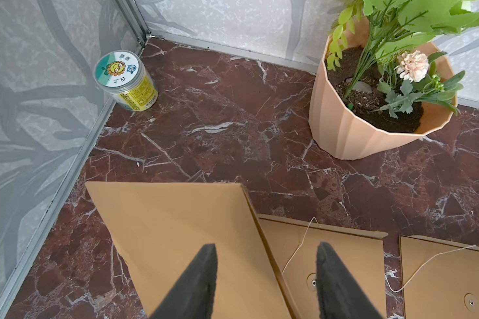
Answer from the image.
Question: distance camera the small jar
A rough figure will do.
Answer: The depth is 40cm.

Question: What is the distance that the fingertips are from the flower pot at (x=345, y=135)? A rough figure will do.
Answer: I'd put it at 27cm.

Question: right of the claw: the small jar? Return a boolean.
Answer: False

